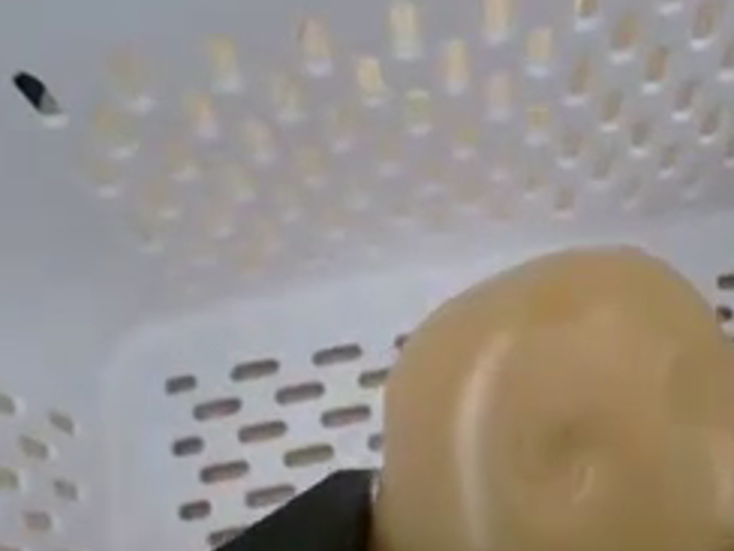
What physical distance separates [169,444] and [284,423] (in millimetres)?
19

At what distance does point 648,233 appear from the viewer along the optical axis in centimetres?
16.8

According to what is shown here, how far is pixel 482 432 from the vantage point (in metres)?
0.08

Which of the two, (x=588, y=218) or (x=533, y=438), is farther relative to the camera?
(x=588, y=218)

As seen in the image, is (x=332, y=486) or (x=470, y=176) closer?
(x=332, y=486)

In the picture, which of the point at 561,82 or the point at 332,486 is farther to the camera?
the point at 561,82

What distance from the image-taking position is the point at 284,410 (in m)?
0.17

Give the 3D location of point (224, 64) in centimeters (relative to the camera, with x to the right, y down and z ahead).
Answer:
(-1.7, -2.5, 12.0)

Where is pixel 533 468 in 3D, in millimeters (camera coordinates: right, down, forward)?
(14, 16, 80)

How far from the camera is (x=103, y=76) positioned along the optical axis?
11.9cm

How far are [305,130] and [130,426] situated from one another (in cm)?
6.3

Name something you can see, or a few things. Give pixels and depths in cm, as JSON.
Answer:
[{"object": "tan potato", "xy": [582, 531], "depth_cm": 7.8}]

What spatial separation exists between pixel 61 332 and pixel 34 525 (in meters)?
0.03

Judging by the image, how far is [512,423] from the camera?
0.08 meters

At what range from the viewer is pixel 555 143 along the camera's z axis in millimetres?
145

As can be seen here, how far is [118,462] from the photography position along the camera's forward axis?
16.4 cm

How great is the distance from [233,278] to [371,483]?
0.235 feet

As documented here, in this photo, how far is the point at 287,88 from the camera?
12.5cm
